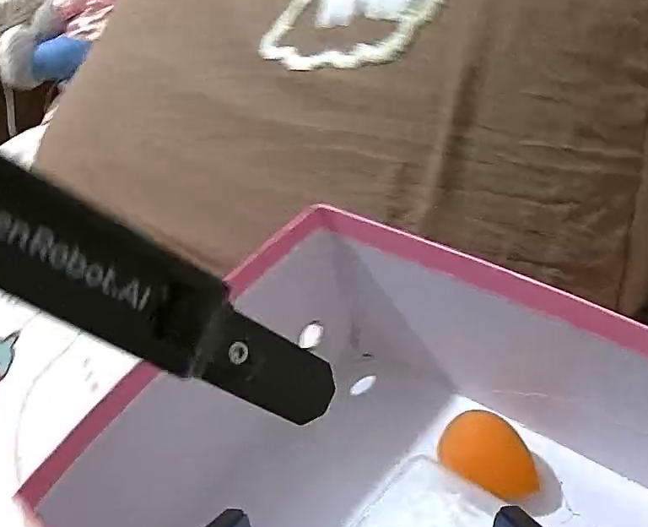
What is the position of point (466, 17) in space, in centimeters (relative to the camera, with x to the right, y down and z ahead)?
(6.4, -11.8, 27.6)

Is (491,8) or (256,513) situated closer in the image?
(491,8)

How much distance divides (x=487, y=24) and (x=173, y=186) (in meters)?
0.27

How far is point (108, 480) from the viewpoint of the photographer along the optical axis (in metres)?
0.26

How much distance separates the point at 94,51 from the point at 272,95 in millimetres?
317

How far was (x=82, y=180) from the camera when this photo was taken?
558mm

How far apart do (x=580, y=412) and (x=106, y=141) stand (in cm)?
44.2

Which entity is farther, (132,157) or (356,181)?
(132,157)

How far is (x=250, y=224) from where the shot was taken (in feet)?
1.32

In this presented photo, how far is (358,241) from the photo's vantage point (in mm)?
309

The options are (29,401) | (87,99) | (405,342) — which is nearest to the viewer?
(405,342)

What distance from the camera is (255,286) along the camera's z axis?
301mm

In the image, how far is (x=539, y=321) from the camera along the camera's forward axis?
253 mm

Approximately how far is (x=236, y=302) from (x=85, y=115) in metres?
0.37

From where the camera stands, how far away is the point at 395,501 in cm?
27.0

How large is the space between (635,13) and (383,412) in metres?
0.24

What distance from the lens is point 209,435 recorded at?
0.30 metres

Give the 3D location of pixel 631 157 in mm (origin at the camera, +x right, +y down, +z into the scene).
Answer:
(131, -51, 248)

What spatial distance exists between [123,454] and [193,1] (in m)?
0.38

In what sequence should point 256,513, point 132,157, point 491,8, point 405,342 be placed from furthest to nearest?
1. point 132,157
2. point 405,342
3. point 256,513
4. point 491,8

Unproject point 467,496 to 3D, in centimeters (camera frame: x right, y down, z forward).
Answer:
(6.3, 10.1, 25.8)

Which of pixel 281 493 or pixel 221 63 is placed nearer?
pixel 281 493

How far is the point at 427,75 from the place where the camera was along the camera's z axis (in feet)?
0.96
